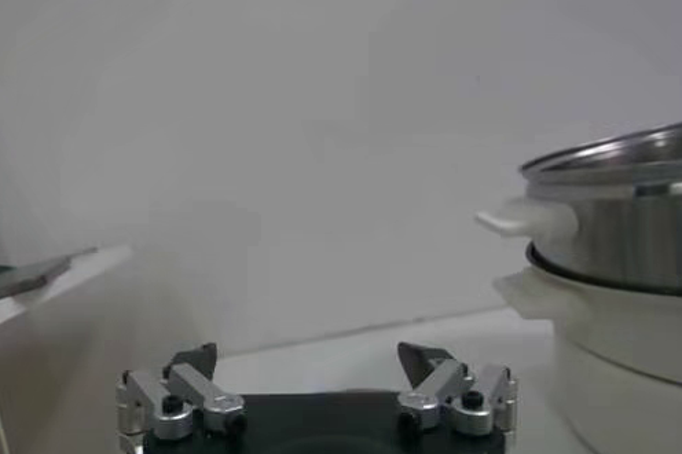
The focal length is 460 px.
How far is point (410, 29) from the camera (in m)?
0.619
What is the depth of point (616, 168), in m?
0.257
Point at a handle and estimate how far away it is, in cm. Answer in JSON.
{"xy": [532, 219], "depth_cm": 30.3}
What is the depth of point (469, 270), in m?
0.666
